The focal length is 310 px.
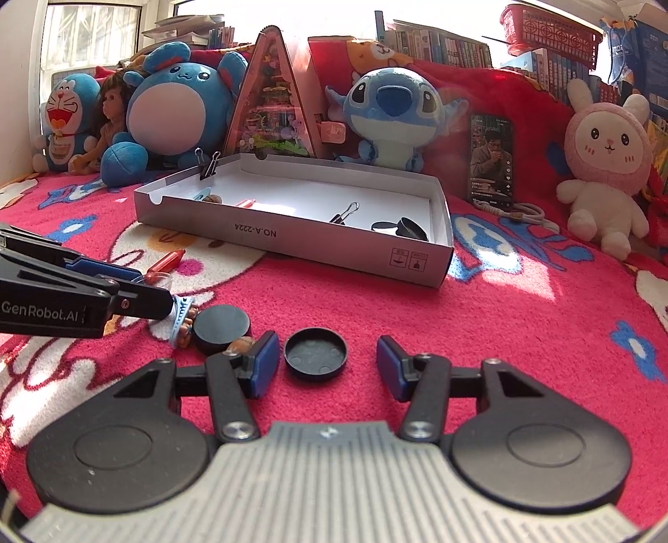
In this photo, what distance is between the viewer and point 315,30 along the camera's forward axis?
625 millimetres

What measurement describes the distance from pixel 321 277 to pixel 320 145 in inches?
11.44

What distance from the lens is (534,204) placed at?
41.6 centimetres

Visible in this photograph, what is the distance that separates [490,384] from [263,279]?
0.567 ft

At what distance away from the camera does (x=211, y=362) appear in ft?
0.292

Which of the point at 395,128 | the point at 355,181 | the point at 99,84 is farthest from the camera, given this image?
the point at 99,84

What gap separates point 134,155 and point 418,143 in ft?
1.375

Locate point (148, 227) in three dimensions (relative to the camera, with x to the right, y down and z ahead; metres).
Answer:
(-0.182, -0.038, 0.273)

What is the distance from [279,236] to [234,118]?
316mm

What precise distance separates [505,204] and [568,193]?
11.8 centimetres

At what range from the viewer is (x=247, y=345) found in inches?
5.64

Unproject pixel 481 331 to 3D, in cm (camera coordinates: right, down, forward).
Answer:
(9.8, 4.3, 18.1)

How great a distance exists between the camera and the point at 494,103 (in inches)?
16.37

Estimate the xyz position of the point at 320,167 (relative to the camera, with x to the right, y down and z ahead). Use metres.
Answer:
(-0.014, -0.139, 0.428)

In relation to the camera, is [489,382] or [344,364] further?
[344,364]

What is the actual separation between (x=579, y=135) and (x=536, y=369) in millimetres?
417

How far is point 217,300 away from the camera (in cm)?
19.1

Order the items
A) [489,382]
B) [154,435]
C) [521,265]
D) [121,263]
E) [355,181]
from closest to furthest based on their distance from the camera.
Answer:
[154,435], [489,382], [121,263], [521,265], [355,181]

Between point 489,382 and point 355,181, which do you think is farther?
point 355,181

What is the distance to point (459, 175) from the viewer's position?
17.85 inches

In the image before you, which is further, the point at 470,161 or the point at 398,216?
the point at 470,161

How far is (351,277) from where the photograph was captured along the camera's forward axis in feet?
0.746

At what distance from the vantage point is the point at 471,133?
1.434 feet
